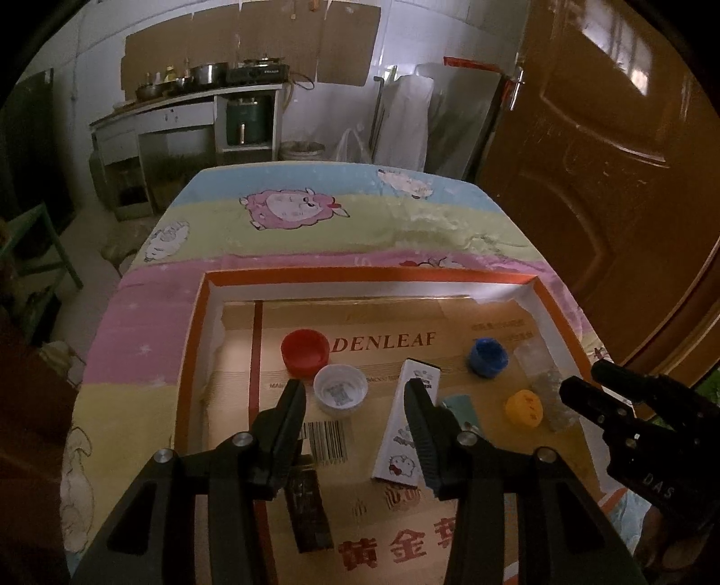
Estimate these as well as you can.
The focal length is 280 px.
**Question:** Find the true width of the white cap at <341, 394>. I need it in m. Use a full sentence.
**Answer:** For the white cap at <341, 394>, the width is 0.031 m.

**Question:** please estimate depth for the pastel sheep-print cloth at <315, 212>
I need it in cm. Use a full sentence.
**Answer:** The pastel sheep-print cloth at <315, 212> lies at roughly 30.4 cm from the camera.

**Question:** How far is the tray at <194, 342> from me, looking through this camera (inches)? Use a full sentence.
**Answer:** In this image, the depth of the tray at <194, 342> is roughly 5.7 in.

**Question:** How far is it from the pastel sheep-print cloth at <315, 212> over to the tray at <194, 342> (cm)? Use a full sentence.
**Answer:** distance from the pastel sheep-print cloth at <315, 212> to the tray at <194, 342> is roughly 21.5 cm

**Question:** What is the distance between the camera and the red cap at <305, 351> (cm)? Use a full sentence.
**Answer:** Looking through the camera, the red cap at <305, 351> is about 16.9 cm away.

